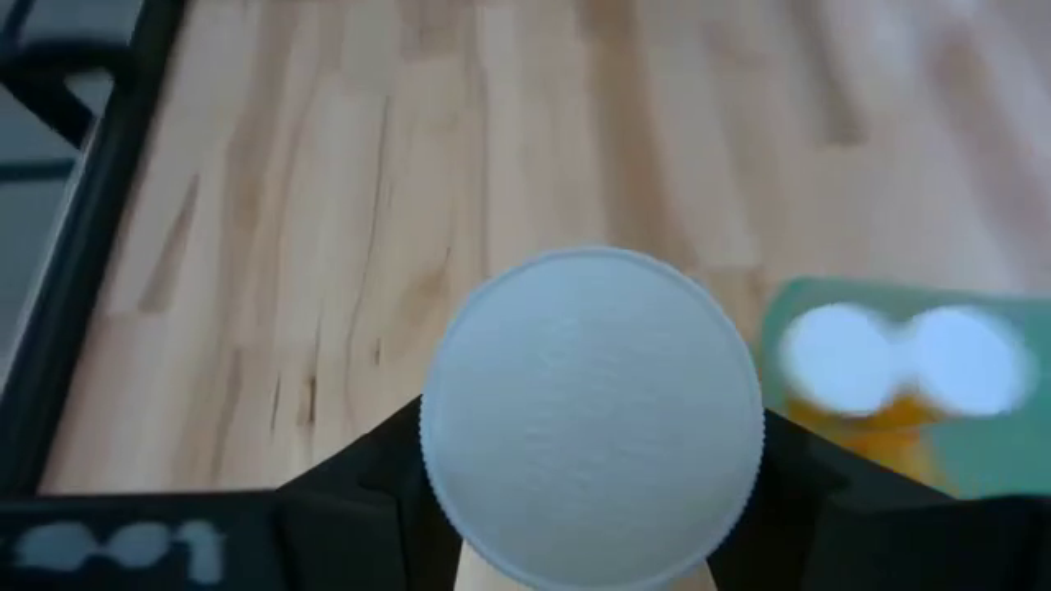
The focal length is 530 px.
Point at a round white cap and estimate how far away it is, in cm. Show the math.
Position in the image: (841, 363)
Opposite edges: (839, 304), (839, 412)
Apparent span = 412 − 304 = 108 px
Real span ≈ 4.4 cm
Depth = focal length × real span ÷ apparent span = 530 × 4.4 ÷ 108 = 21.6 cm
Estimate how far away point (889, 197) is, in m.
0.31
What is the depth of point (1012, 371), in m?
0.20
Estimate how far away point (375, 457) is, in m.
0.07
